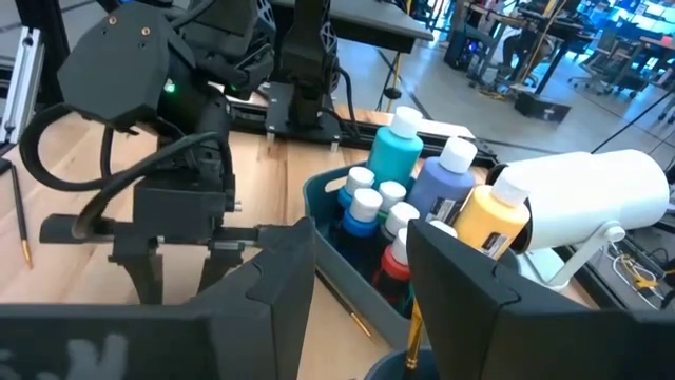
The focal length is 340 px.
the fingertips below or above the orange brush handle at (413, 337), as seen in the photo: Above.
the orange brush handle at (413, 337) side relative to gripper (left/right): Right.
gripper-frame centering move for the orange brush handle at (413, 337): 2.9cm right, then 7.1cm down.
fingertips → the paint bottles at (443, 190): 21.3cm.
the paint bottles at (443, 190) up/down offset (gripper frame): 4.9cm down.
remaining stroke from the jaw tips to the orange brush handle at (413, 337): 3.7cm.
